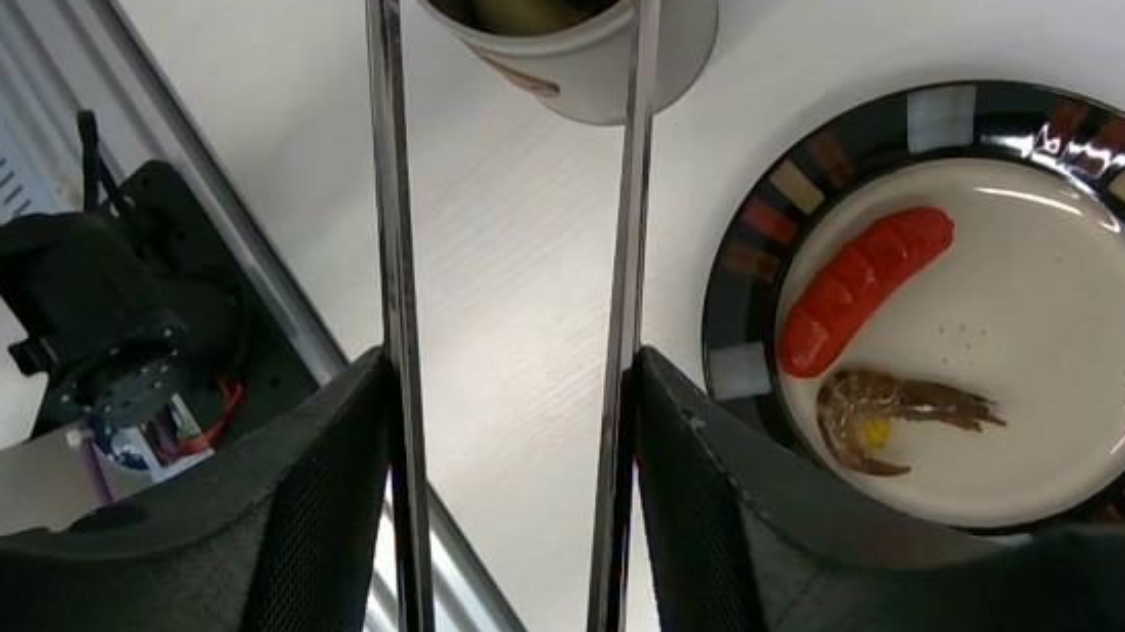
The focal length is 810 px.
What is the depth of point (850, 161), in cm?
35.4
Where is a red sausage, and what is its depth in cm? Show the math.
Position in the image: (906, 239)
Edges: (780, 362), (933, 208)
Span in the image = √((933 − 780)² + (362 − 208)²) = 217 px
Actual span ≈ 9.2 cm
Depth = focal length × actual span ÷ span in the image = 810 × 9.2 ÷ 217 = 34.3 cm
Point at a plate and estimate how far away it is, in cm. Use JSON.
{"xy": [1048, 312], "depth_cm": 34.2}
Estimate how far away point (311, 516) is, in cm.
8.6
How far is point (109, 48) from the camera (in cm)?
47.6
